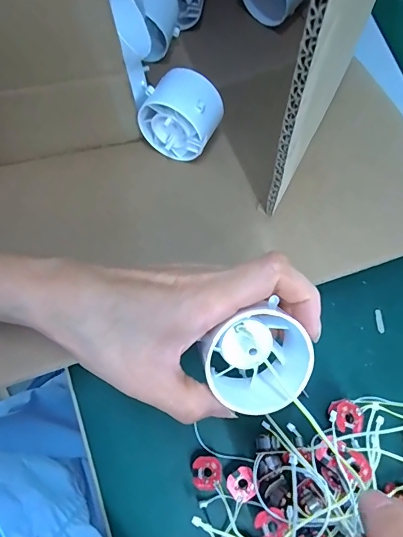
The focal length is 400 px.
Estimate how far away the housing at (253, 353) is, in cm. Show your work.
Endpoints: (211, 392), (305, 331)
Actual size ≈ 5.7 cm
Size in the image = √((305 - 211)² + (392 - 331)²) = 112 px
Distance from the camera = focal length · actual size / size in the image = 400 · 5.7 / 112 = 20.4 cm
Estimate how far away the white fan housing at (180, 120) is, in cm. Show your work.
Endpoints: (208, 79), (155, 150)
Actual size ≈ 6.0 cm
Size in the image = √((208 - 155)² + (150 - 79)²) = 89 px
Distance from the camera = focal length · actual size / size in the image = 400 · 6.0 / 89 = 27.0 cm
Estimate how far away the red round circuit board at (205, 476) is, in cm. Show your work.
Endpoints: (207, 455), (207, 491)
Actual size ≈ 2.4 cm
Size in the image = 491 - 455 = 36 px
Distance from the camera = focal length · actual size / size in the image = 400 · 2.4 / 36 = 26.7 cm
